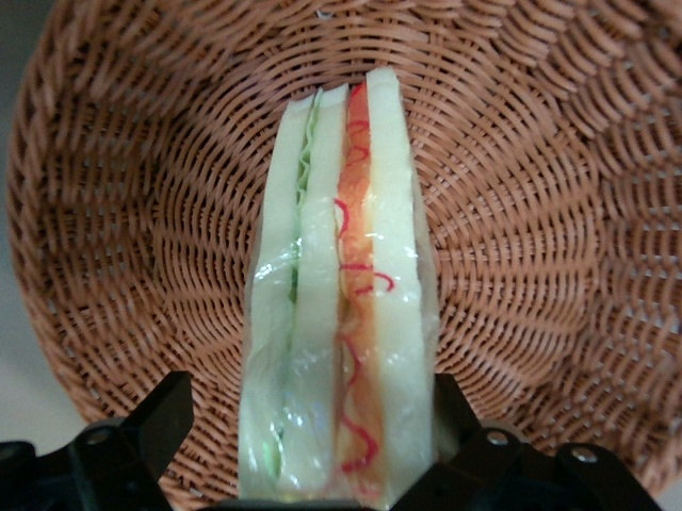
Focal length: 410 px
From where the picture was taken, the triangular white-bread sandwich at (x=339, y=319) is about 0.11 metres away.
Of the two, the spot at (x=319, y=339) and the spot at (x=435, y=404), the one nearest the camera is the spot at (x=319, y=339).
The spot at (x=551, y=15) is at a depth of 0.14 metres.
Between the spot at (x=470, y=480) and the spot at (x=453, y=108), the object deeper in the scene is the spot at (x=453, y=108).
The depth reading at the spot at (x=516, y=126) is 0.17 metres.
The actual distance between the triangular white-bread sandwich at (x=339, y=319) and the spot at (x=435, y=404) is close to 0.05 metres.
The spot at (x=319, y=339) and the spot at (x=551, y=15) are 0.13 metres apart.
